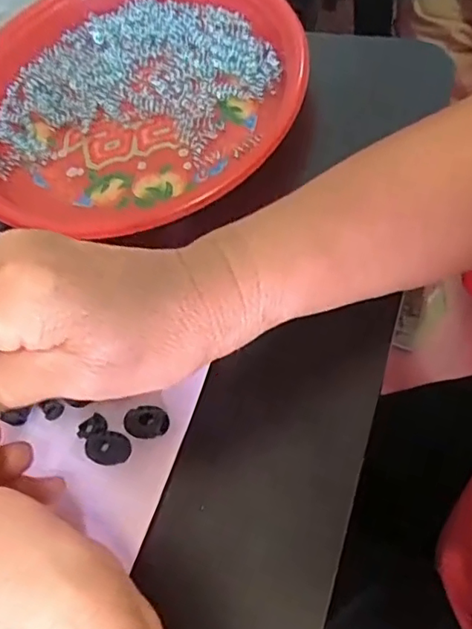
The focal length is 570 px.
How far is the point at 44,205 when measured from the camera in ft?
1.225

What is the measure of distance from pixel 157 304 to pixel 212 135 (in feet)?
0.658

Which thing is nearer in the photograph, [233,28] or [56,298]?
[56,298]

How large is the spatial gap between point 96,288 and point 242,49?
0.262 m

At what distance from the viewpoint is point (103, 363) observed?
0.649 ft

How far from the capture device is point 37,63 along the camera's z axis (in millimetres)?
437

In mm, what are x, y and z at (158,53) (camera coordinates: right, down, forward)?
(-54, -184, 414)

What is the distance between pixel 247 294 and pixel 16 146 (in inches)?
10.09

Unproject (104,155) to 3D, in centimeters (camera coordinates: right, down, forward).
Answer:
(-8.8, -10.6, 39.1)

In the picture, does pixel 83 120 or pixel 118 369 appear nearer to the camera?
pixel 118 369

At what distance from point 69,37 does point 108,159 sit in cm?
12.2

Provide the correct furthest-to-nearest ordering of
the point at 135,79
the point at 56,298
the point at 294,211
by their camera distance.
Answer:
the point at 135,79
the point at 294,211
the point at 56,298

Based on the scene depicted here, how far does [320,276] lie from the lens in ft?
0.791

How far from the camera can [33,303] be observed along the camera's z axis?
0.190 meters

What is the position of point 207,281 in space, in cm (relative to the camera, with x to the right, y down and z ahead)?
(-1.1, -1.3, 22.5)

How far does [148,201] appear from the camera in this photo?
0.365m

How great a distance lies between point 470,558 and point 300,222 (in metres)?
0.245

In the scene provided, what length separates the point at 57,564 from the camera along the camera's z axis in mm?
184

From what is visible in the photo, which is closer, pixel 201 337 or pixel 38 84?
pixel 201 337

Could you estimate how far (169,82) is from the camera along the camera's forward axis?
1.313ft

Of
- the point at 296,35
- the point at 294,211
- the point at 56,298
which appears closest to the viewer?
the point at 56,298

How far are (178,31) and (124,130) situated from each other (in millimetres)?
87

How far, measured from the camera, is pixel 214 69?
39.6cm
